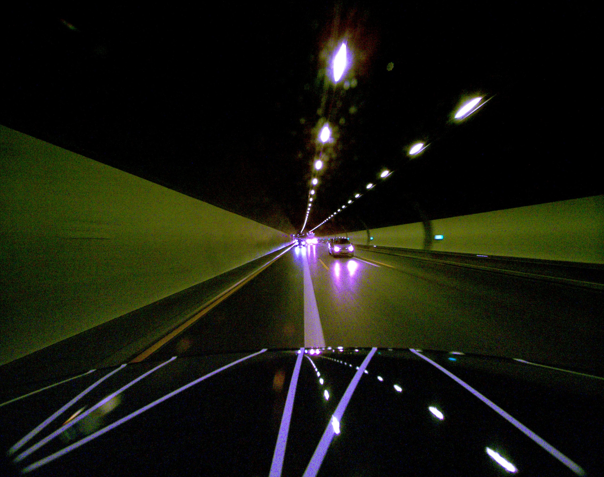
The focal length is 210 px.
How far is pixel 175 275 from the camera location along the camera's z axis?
6.34 metres

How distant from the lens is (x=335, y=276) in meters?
8.92

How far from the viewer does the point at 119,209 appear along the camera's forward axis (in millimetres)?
4604

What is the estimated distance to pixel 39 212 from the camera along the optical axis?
323 centimetres

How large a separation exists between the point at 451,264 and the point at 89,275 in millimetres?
13232

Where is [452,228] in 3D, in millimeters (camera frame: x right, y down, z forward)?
(13021, -841, 18354)

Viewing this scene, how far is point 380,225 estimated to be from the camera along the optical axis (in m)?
34.6

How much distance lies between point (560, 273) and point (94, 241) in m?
11.6

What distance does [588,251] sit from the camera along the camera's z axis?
953cm

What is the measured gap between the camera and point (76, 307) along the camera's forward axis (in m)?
3.58

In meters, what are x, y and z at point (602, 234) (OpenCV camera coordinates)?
(12.94, -0.17, 9.12)

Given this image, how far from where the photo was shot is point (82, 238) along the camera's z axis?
3.85 m

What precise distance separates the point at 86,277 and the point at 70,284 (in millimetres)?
309

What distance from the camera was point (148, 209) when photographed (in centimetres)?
541

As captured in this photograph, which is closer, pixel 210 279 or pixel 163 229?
pixel 163 229

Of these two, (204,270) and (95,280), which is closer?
(95,280)

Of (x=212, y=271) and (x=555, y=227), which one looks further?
(x=555, y=227)

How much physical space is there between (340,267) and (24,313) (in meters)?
10.5

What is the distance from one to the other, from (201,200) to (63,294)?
198 inches

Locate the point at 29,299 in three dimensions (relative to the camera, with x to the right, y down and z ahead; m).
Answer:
(-3.86, 0.87, 3.04)

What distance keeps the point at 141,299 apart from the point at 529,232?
18184 mm

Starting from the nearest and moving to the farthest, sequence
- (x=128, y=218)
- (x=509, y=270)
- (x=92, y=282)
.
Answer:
(x=92, y=282) → (x=128, y=218) → (x=509, y=270)

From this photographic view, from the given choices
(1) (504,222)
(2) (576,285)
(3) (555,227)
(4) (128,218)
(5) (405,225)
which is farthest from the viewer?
(5) (405,225)
